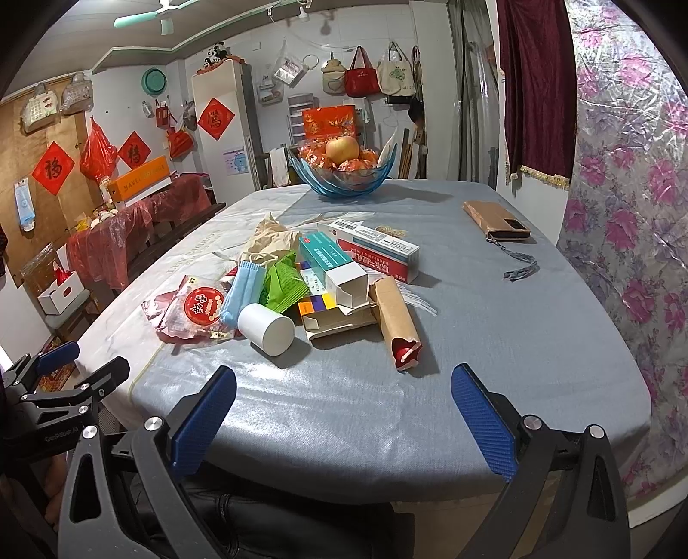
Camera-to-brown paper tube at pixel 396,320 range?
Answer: 21.1 centimeters
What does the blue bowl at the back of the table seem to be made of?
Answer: Glass or clear plastic
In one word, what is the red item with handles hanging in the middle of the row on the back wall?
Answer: Bag
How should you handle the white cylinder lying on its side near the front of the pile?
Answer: Grip it gently around its sides and keep it steady so that it doesn't roll away.
